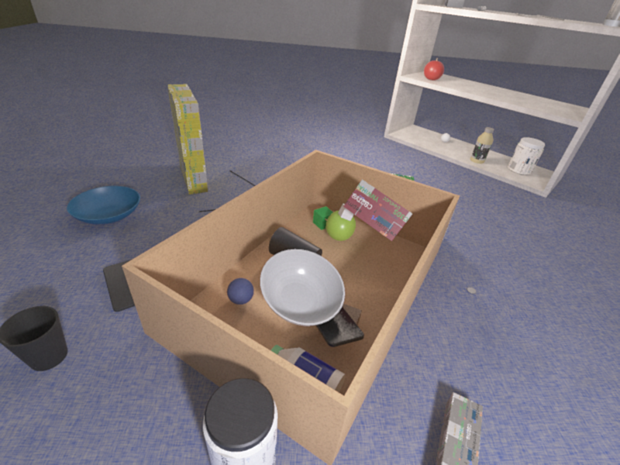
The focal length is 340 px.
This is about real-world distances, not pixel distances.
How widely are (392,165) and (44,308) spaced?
3.739ft

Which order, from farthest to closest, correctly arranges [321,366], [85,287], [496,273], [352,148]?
[352,148], [496,273], [85,287], [321,366]

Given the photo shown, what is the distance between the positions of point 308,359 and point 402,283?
1.113 ft

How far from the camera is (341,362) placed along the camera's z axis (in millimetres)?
620

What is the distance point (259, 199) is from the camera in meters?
0.79

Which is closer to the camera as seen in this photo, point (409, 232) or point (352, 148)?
point (409, 232)

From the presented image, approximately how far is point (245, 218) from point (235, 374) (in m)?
0.36

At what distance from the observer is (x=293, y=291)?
65.4cm

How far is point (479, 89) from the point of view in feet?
4.31

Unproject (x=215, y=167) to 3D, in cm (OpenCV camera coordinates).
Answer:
(-33.3, -23.0, 119.9)

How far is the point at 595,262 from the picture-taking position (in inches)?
36.41

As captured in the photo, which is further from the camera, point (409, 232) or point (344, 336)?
point (409, 232)

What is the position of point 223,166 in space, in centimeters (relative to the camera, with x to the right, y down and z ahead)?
(-30.6, -23.4, 120.9)

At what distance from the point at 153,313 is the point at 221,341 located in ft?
0.54

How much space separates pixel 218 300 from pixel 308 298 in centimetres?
19.9

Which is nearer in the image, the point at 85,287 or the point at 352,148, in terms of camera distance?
the point at 85,287

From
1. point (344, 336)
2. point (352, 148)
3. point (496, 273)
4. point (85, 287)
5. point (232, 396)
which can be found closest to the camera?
point (232, 396)

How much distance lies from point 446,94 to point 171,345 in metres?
2.33

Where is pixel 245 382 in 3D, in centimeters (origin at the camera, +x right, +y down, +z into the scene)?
(-8.1, 18.9, 42.9)

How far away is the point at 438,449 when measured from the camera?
0.52 m

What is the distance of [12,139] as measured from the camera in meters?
1.25

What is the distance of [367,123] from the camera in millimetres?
1697

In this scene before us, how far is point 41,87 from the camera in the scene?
5.740ft
